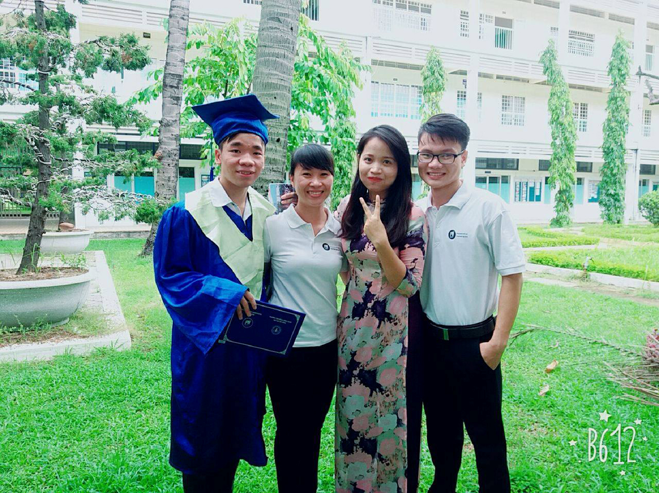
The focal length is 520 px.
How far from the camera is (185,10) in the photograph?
30.8 ft

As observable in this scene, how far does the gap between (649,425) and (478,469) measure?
1895 mm

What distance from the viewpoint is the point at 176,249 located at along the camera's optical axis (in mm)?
1986

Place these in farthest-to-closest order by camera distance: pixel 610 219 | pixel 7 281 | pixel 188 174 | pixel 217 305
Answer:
pixel 610 219 → pixel 188 174 → pixel 7 281 → pixel 217 305

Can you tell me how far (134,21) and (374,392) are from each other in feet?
55.0

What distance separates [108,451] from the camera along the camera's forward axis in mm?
3113

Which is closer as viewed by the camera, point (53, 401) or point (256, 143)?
point (256, 143)

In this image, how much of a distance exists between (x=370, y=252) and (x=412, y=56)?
19.9 m

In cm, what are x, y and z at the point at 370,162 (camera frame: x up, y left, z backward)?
(36, -18, -223)

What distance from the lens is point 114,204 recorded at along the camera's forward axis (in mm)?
5996

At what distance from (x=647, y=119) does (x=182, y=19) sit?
85.4 ft

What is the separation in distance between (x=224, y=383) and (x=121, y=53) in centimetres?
524

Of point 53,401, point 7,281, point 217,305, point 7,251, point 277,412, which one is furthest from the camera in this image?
point 7,251

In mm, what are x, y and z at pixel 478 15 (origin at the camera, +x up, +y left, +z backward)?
(9771, -6311, -22078)

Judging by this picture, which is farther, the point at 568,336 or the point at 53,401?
the point at 568,336

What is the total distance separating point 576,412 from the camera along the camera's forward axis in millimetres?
3701

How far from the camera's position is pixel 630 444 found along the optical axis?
3.19 m

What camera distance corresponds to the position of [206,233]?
79.4 inches

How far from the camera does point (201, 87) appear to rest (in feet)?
30.3

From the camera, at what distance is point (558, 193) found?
68.4 feet

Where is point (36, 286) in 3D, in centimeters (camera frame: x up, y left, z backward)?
(-40, 287, -512)

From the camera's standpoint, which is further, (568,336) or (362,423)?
(568,336)

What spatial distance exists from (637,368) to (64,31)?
684 cm
